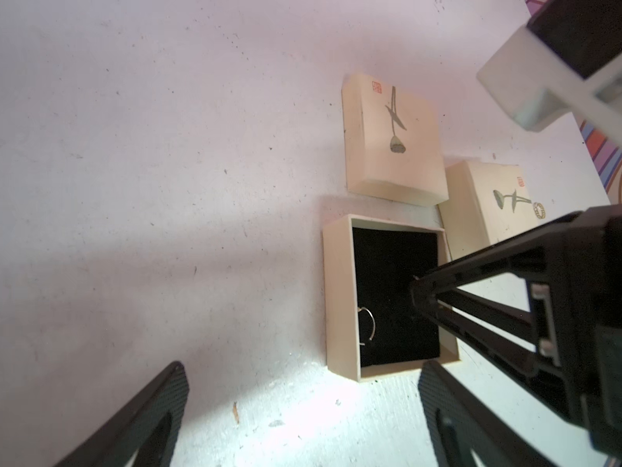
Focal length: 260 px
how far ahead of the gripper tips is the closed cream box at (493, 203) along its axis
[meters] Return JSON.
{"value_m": 0.142}

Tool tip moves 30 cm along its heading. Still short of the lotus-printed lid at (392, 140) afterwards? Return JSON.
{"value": false}

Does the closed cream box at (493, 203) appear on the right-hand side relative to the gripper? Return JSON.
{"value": true}

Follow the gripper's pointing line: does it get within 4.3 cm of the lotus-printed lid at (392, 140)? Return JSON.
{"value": false}

